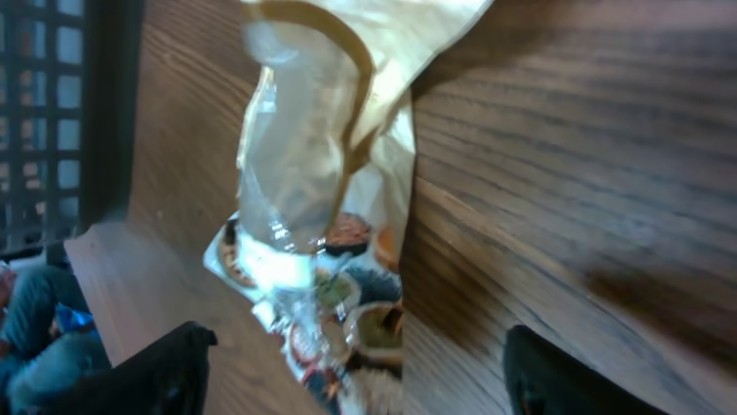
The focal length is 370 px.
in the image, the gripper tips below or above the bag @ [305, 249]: below
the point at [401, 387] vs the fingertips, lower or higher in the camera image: lower
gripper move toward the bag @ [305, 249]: left 1.8 cm / up 1.4 cm / forward 2.3 cm
